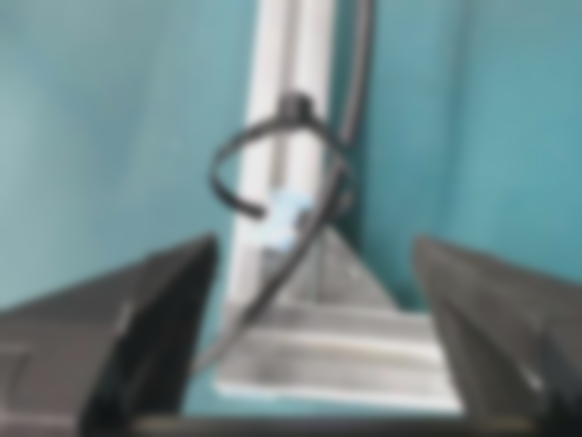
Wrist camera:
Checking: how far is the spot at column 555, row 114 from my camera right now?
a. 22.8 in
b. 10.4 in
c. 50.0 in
b
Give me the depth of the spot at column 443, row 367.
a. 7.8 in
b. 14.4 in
a
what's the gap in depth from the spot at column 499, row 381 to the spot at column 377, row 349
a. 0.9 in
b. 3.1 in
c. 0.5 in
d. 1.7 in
b
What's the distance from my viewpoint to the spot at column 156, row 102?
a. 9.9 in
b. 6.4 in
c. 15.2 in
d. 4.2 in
a
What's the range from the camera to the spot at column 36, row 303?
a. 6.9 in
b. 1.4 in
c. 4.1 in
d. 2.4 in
c
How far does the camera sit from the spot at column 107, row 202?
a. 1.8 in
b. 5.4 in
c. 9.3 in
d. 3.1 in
c
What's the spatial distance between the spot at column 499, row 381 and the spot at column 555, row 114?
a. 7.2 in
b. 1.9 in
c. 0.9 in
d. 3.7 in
a
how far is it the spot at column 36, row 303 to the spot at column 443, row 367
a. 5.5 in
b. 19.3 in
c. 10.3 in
a
